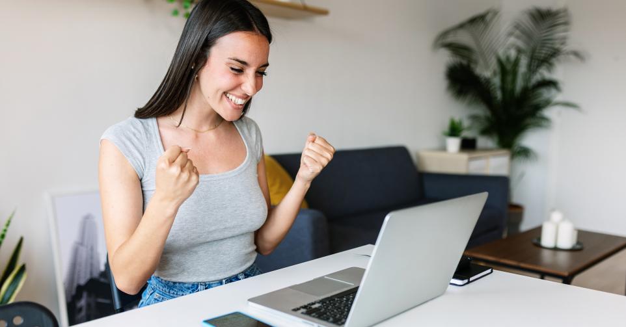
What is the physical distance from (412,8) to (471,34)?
2.94 ft

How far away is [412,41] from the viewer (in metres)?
4.25

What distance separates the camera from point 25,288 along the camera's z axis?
7.47ft

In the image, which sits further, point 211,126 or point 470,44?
point 470,44

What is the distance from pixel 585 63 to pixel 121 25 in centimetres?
392

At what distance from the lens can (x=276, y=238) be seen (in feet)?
5.00

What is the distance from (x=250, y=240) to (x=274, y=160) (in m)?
1.56

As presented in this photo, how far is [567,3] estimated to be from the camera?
4777mm

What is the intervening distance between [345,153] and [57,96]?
1.79 meters

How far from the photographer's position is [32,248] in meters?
2.29

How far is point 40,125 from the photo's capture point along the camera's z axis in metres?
2.24

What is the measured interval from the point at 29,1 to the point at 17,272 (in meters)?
1.06

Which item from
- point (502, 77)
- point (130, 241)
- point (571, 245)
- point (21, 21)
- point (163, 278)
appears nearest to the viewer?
point (130, 241)

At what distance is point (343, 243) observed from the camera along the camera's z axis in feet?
9.00

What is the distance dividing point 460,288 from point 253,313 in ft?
1.47

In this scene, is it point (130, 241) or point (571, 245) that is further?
point (571, 245)

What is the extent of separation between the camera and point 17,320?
1.03 meters

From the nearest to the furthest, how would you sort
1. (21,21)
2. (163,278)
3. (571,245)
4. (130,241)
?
(130,241), (163,278), (21,21), (571,245)

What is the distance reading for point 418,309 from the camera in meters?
1.01

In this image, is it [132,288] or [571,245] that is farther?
[571,245]

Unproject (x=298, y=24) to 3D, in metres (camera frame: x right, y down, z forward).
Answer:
(-0.09, -0.82, 3.23)

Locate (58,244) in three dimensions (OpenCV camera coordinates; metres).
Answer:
(-1.07, 0.34, 2.29)

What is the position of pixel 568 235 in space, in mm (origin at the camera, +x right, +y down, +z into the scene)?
(1202, 340, 2578)
